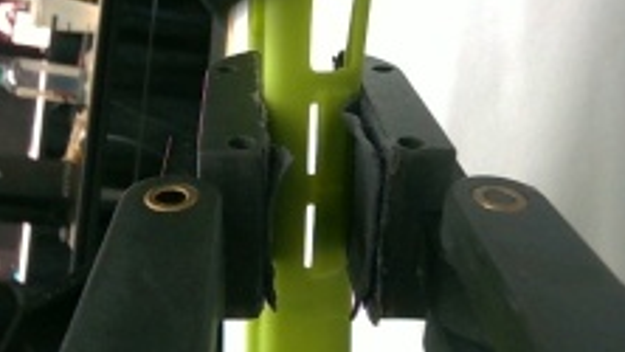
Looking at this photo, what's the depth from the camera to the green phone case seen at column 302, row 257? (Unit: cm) Around 10.1 centimeters
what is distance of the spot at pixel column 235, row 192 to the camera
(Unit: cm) Around 8.1 centimeters
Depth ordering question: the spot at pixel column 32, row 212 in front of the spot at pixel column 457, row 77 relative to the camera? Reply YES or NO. NO
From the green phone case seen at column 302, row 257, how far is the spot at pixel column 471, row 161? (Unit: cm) Around 11.4 centimeters
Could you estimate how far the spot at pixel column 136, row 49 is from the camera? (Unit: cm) Around 187.7 centimeters
